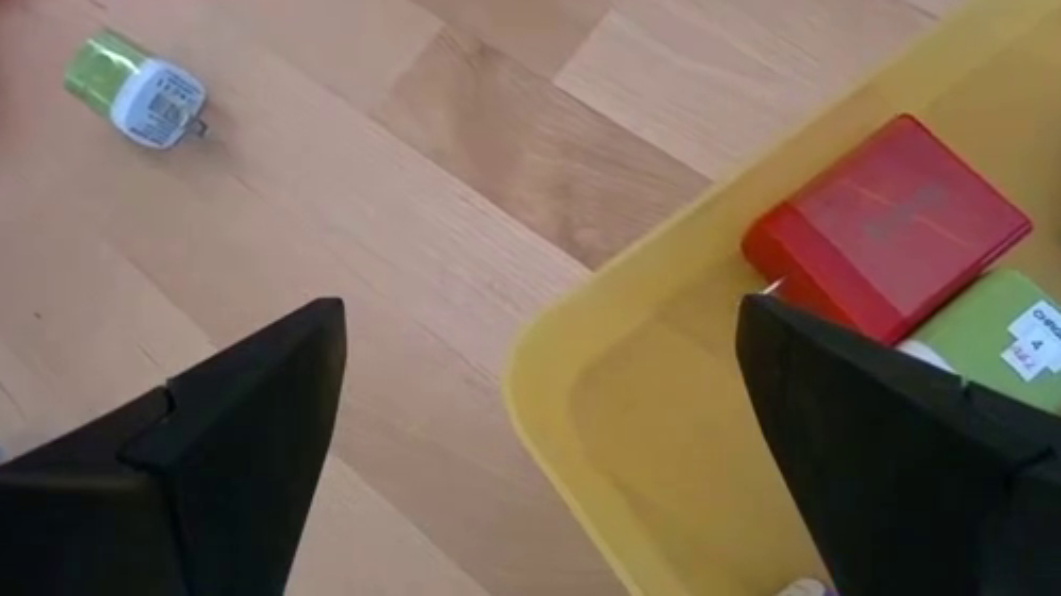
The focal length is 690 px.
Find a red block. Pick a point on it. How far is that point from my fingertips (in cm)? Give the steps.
Where the fingertips would meet: pixel (555, 332), depth ≈ 10.9 cm
Red block: pixel (894, 230), depth ≈ 18.2 cm
Ahead = object depth - fingertip depth = 18.2 - 10.9 = 7.3 cm
Right of the fingertips ≈ 9.7 cm
Down from the fingertips ≈ -1.4 cm
Distance = √(ahead² + right² + down²) = √(7.3² + 9.7² + (-1.4)²) = 12.2 cm
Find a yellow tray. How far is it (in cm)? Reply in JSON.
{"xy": [628, 405], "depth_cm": 20.4}
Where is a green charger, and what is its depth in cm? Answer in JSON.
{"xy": [1006, 339], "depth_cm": 16.5}
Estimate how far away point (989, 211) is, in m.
0.180
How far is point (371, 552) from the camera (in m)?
0.200
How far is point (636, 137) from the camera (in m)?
0.233
